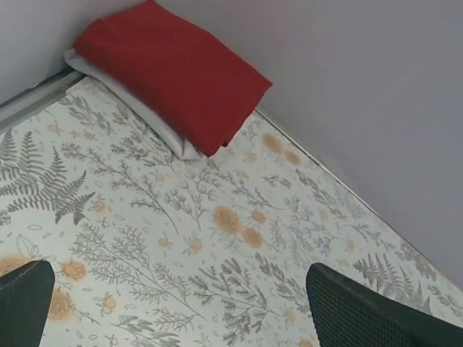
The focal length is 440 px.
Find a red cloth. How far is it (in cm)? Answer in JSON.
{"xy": [200, 86], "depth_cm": 56.9}
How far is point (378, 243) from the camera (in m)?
0.67
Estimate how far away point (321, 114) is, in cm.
70.2
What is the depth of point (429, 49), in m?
0.58
